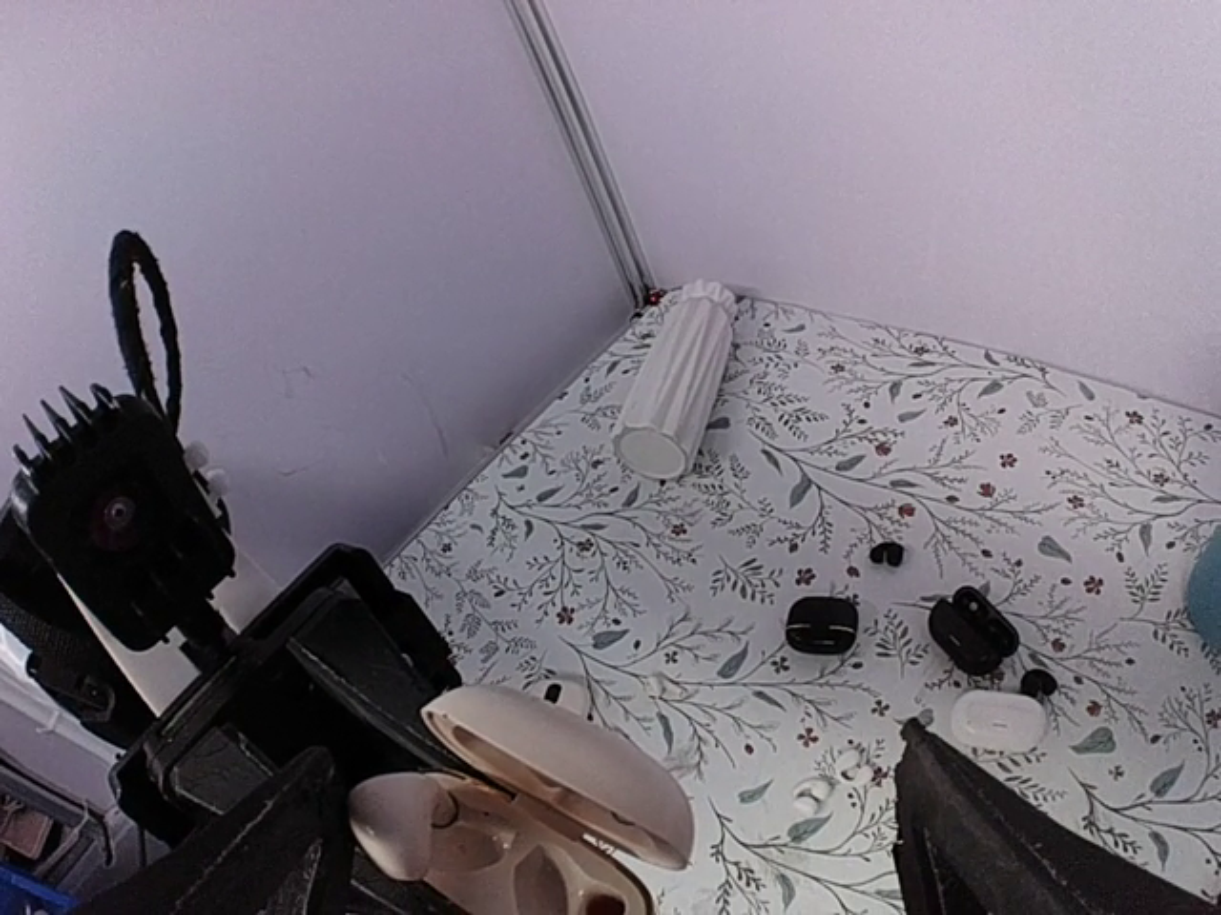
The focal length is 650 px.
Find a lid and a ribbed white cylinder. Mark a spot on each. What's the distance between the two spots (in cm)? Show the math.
Lid: pixel (548, 753), depth ≈ 9.4 cm
Ribbed white cylinder: pixel (662, 418), depth ≈ 58.3 cm
Gap across the image ≈ 9.6 cm
Depth gap = 58.3 - 9.4 = 48.9 cm
Straight-line distance = sqrt(gap across the image^2 + depth gap^2) = sqrt(9.6^2 + 48.9^2) = 49.8 cm
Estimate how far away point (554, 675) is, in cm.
51.7
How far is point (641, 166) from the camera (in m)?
0.759
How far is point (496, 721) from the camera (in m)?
0.099
